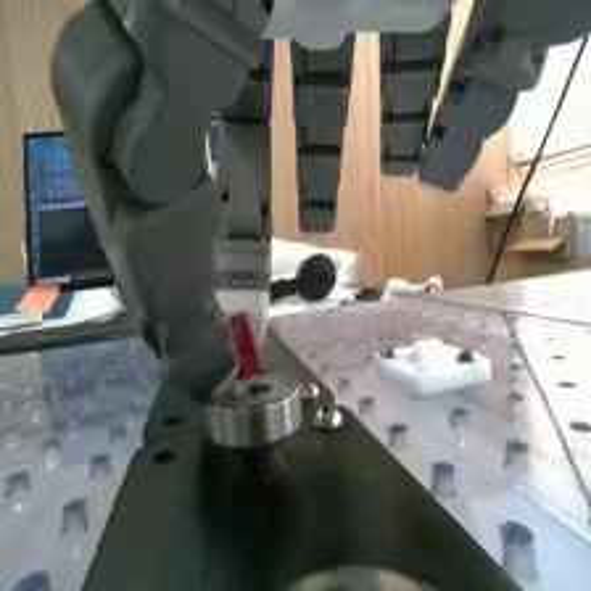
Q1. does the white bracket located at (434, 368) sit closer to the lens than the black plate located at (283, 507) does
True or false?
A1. False

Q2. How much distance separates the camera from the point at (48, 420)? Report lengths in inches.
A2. 6.6

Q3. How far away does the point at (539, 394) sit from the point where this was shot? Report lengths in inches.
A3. 5.5

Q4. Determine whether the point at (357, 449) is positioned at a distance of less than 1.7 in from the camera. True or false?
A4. False

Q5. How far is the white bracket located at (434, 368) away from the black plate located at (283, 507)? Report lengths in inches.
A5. 3.9

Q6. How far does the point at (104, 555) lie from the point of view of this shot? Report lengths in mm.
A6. 69

